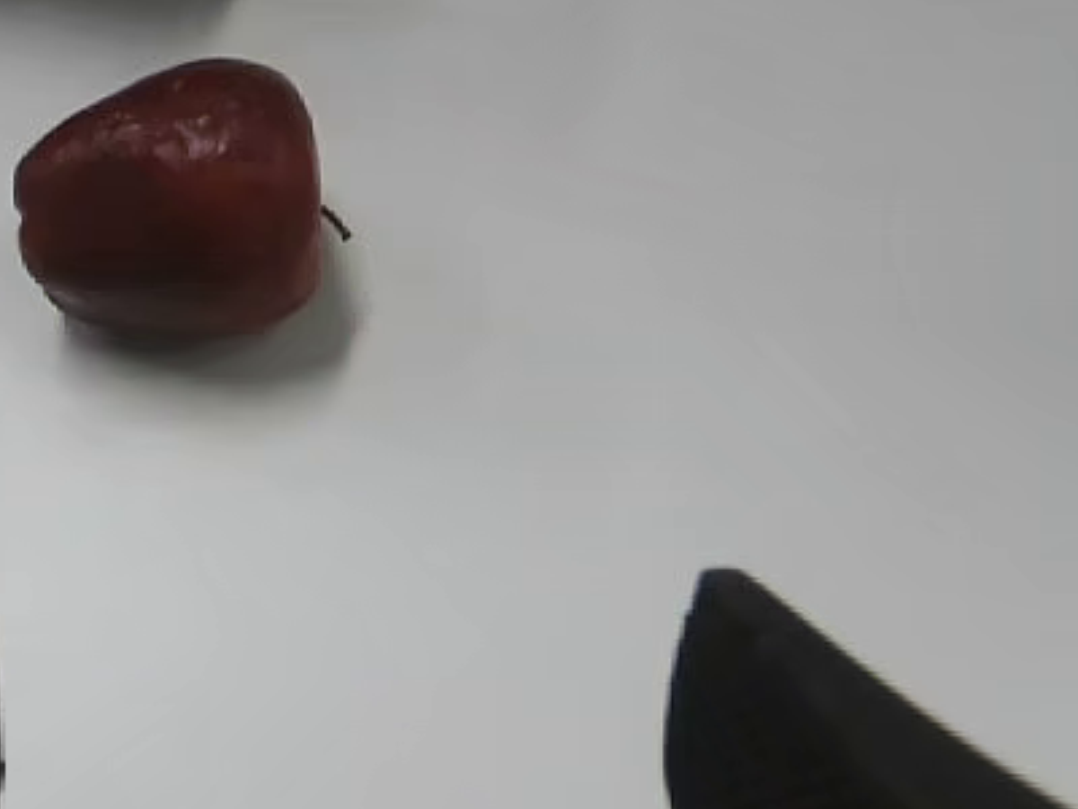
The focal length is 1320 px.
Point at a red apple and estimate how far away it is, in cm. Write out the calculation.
Position in the image: (171, 198)
Opposite edges: (25, 263), (319, 167)
Size in the image = sqrt((319 - 25)**2 + (263 - 167)**2) = 309 px
Real size ~ 7.9 cm
Distance = focal length * real size / size in the image = 1320 * 7.9 / 309 = 33.7 cm
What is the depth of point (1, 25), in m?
0.421
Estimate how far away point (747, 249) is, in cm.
39.5
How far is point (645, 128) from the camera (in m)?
0.415
